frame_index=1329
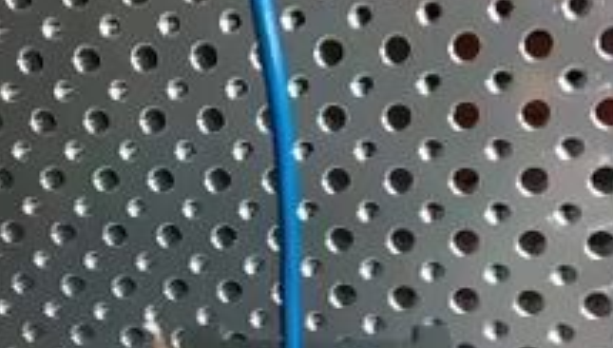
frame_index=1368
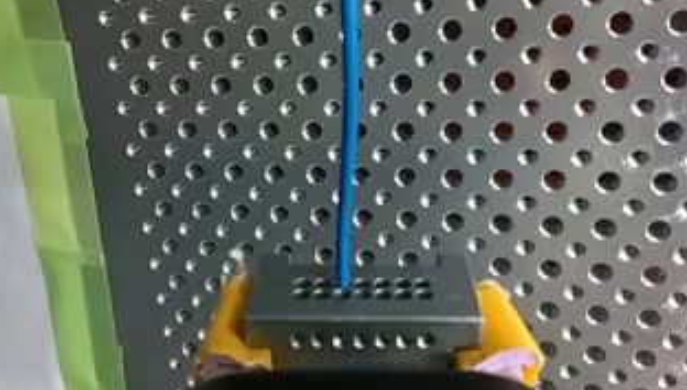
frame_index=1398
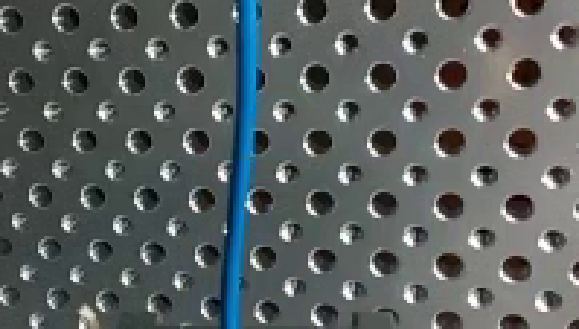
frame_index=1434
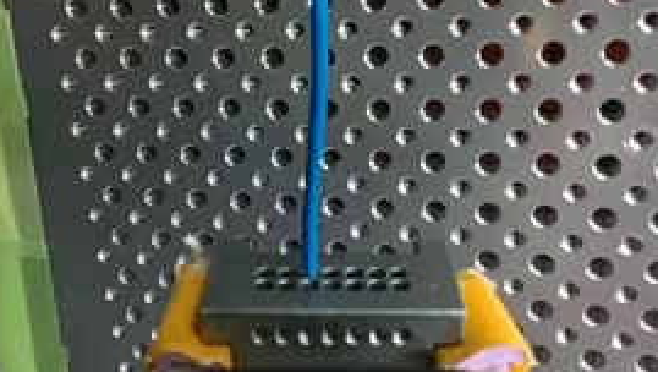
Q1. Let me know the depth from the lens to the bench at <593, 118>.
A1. Approximately 25.6 centimetres.

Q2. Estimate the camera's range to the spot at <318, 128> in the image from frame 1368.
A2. Approximately 29.0 centimetres.

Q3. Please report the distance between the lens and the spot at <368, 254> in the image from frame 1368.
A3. Approximately 30.5 centimetres.

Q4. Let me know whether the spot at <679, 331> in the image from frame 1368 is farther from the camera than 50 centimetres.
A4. No.

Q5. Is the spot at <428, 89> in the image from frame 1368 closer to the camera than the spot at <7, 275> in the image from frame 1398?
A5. Yes.

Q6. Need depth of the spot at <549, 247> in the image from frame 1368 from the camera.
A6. Approximately 27.7 centimetres.

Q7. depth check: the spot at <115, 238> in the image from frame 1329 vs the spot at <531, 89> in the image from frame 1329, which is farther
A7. The spot at <115, 238> in the image from frame 1329.

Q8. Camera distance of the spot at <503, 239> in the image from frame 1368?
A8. Approximately 28.1 centimetres.

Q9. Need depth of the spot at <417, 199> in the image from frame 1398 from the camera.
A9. Approximately 27.5 centimetres.

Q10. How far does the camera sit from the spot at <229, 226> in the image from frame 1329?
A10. Approximately 28.8 centimetres.

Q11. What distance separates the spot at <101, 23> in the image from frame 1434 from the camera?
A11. Approximately 29.0 centimetres.

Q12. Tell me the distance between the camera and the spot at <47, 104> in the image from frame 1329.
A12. Approximately 29.1 centimetres.

